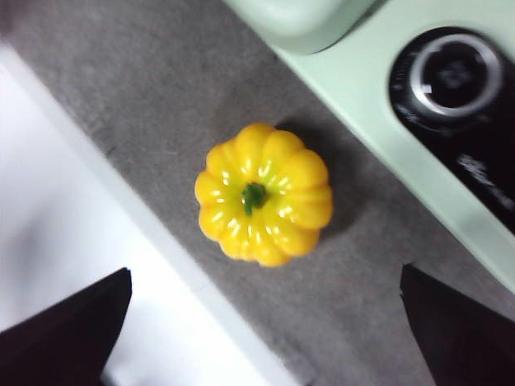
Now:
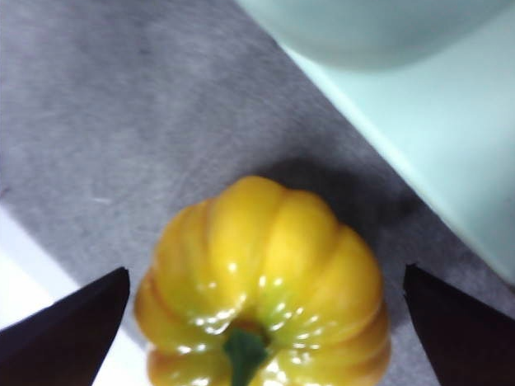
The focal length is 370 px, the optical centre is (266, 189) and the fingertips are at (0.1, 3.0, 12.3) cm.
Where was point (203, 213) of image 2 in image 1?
[232, 139]
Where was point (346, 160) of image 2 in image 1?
[315, 122]
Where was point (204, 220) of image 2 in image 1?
[232, 142]
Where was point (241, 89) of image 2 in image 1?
[256, 84]
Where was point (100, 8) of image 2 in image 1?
[181, 42]
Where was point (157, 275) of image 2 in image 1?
[209, 168]
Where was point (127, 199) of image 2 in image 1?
[187, 151]
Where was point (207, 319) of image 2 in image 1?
[233, 181]
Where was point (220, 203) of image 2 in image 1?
[240, 135]
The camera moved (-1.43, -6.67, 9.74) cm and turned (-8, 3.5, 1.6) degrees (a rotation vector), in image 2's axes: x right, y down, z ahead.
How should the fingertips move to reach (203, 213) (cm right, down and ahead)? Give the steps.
In image 1: (232, 139)
Lens distortion: small
With the camera's turn undone = (232, 139) rotated by (8, -3.5, -1.6) degrees = (205, 86)
Disparity in y = 86 - 213 = -127 px
Pixels from centre = 86 - 189 = -103 px
Depth = (focal length × move down - pixels from centre × move ahead) / disparity = (370 × (-6.67) - (-103) × 9.74) / (-127) = (-2467.9 - (-1003.22)) / (-127) = -1464.68 / (-127) = 11.5 cm
Right of the camera = (x - centre x) × depth / focal length = (203 - 266) × 11.5 / 370 = -2.0 cm
Down from the camera = (y - centre y) × depth / focal length = (213 - 189) × 11.5 / 370 = 0.7 cm
Offset = (right, down, depth) - fingertips = (-2.0, 0.7, 11.5) - (0.1, 3.0, 12.3) = (-2.1, -2.3, -0.8) cm
Would closing now pinch that exact spot? no
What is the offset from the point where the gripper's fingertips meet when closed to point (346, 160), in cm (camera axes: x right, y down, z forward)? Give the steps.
In image 1: (315, 122)
Lens distortion: small
With the camera's turn undone = (315, 122) rotated by (8, -3.5, -1.6) degrees = (291, 66)
Disparity in y = 66 - 160 = -94 px
Pixels from centre = 66 - 189 = -123 px
Depth = (focal length × move down - pixels from centre × move ahead) / disparity = (370 × (-6.67) - (-123) × 9.74) / (-94) = (-2467.9 - (-1198.02)) / (-94) = -1269.88 / (-94) = 13.5 cm
Right of the camera = (x - centre x) × depth / focal length = (346 - 266) × 13.5 / 370 = 2.9 cm
Down from the camera = (y - centre y) × depth / focal length = (160 - 189) × 13.5 / 370 = -1.1 cm
Offset = (right, down, depth) - fingertips = (2.9, -1.1, 13.5) - (0.1, 3.0, 12.3) = (2.8, -4.1, 1.2) cm
Would closing now pinch that exact spot? no
